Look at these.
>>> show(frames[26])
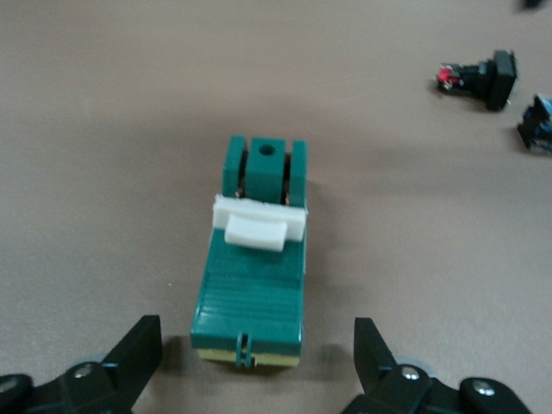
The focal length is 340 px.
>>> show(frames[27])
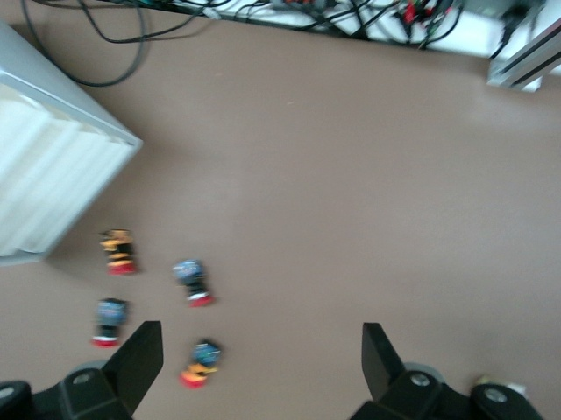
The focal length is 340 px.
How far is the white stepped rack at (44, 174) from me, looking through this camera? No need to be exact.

About 0.48 meters.

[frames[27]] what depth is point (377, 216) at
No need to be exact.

About 0.58 meters.

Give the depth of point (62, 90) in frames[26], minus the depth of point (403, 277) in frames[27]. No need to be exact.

-0.28 meters.

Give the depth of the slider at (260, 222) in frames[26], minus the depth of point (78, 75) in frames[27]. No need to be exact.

-0.48 meters.

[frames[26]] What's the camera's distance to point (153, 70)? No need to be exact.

About 0.32 meters.

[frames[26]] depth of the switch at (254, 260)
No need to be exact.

About 0.15 meters.

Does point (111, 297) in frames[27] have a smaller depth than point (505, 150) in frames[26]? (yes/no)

No.

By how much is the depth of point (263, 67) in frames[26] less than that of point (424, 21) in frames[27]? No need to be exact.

0.24 meters.

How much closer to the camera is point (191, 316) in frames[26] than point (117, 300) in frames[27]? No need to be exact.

0.44 meters.

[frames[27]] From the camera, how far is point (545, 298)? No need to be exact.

About 0.56 meters.

